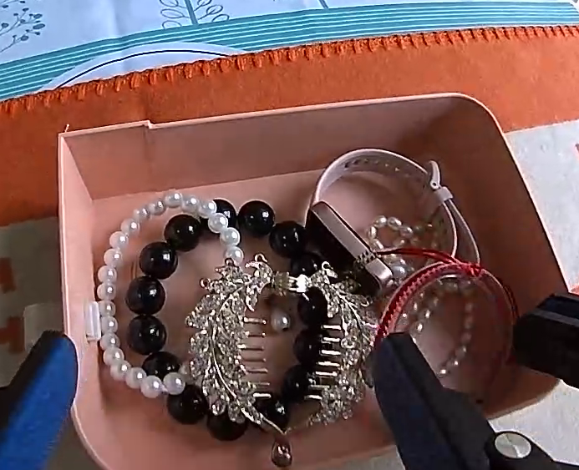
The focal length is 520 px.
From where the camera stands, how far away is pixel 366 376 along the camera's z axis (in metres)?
0.181

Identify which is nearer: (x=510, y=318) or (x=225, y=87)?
(x=510, y=318)

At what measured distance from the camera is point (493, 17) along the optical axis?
311mm

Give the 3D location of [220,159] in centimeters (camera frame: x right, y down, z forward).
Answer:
(-2.8, -3.1, 20.8)

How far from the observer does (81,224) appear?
18.5cm

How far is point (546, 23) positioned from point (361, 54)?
0.540 ft

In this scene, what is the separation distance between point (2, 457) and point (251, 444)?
12.1cm

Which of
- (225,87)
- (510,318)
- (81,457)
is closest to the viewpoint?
(81,457)

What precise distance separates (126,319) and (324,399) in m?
0.081

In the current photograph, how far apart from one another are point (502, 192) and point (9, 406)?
0.193m

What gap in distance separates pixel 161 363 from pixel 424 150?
0.486ft

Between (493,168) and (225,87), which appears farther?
(225,87)

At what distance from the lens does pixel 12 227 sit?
0.208 meters

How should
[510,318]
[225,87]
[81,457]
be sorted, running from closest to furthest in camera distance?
[81,457] → [510,318] → [225,87]

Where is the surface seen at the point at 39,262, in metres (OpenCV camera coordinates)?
(-0.107, 0.013, 0.203)

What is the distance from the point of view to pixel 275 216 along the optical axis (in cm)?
21.3

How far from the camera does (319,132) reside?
20.8 cm

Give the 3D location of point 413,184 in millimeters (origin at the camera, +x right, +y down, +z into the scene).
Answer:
(54, -21, 218)

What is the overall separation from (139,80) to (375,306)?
163 mm

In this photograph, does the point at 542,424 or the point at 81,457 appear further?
the point at 542,424

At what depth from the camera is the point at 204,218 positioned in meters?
0.200

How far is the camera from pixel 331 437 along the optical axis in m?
0.182

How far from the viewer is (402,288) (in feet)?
0.616
